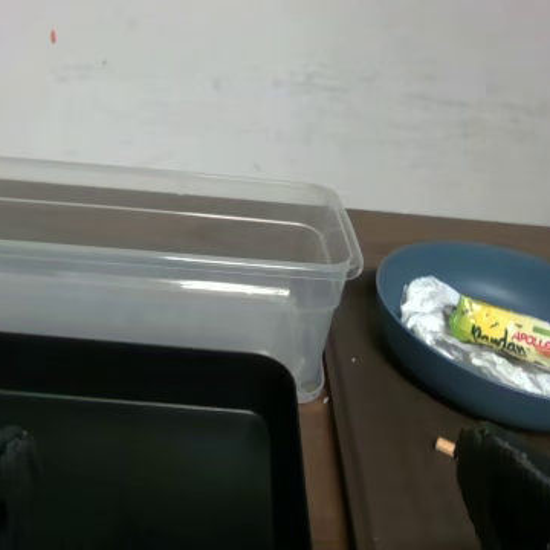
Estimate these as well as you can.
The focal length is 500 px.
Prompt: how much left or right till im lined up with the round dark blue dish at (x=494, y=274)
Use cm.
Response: 22.2 to the right

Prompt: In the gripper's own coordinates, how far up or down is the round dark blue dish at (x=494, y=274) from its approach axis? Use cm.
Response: 12.0 down

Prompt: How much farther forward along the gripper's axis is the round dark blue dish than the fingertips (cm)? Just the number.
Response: 32.7

